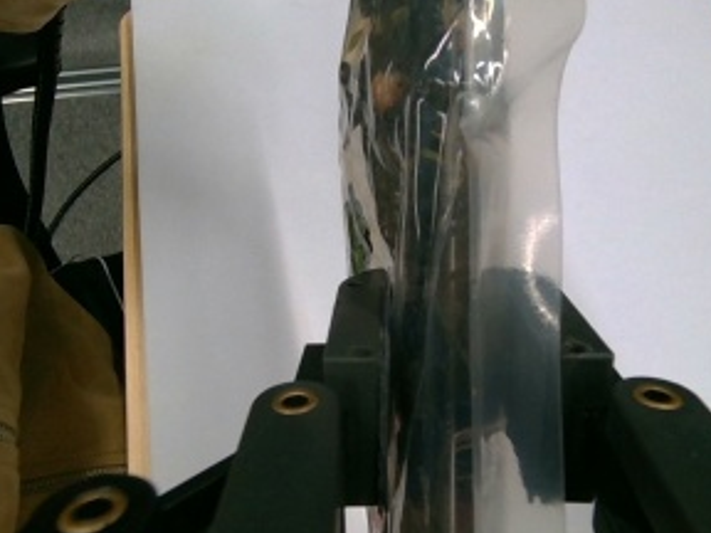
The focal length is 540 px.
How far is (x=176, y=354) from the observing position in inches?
12.22

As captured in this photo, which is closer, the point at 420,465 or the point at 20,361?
the point at 420,465

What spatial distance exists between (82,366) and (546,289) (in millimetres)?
335

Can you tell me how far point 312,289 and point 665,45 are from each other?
0.362 m

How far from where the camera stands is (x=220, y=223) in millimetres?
350

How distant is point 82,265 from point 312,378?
0.415m

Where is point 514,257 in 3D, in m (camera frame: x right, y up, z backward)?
(0.020, 0.001, -0.066)

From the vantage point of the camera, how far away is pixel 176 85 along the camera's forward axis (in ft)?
1.325

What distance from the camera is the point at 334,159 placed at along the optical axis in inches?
14.67

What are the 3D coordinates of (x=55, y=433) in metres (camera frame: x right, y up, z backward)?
(-0.163, -0.091, -0.303)

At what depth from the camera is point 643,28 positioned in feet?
1.447

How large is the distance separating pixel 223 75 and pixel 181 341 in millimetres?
208

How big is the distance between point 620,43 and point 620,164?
130mm

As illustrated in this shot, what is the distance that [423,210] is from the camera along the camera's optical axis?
7.6cm

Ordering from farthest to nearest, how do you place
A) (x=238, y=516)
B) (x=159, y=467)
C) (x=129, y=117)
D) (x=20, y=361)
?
(x=129, y=117)
(x=20, y=361)
(x=159, y=467)
(x=238, y=516)

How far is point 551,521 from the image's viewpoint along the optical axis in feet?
0.221

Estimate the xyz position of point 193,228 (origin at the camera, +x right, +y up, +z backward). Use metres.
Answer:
(-0.101, 0.024, -0.348)

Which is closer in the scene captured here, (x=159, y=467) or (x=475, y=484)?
(x=475, y=484)

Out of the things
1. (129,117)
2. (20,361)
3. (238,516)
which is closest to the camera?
(238,516)

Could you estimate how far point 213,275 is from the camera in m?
0.333

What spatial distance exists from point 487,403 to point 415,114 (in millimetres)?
42

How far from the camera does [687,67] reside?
1.378 feet
